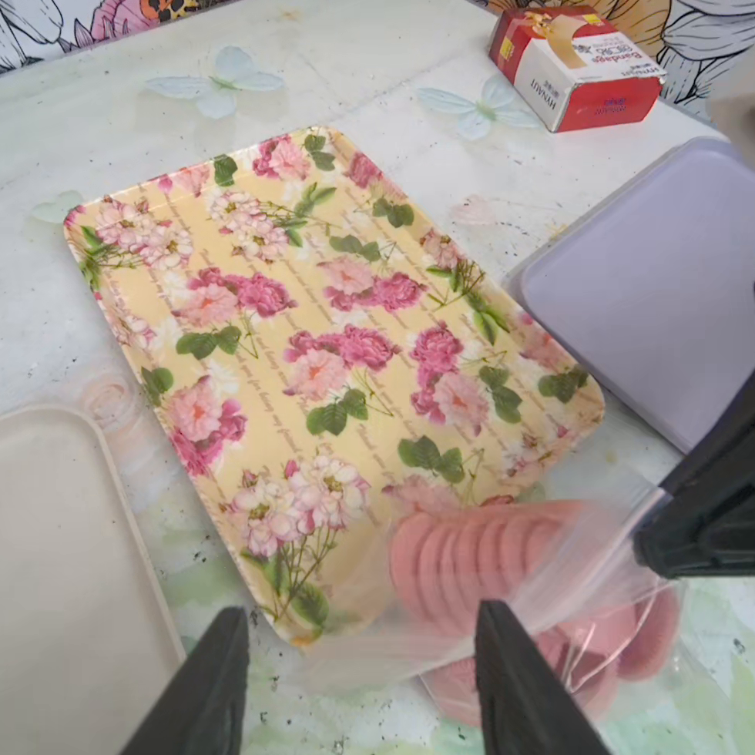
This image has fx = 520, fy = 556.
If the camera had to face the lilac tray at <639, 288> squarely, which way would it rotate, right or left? Right
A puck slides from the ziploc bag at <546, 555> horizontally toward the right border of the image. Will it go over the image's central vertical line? No
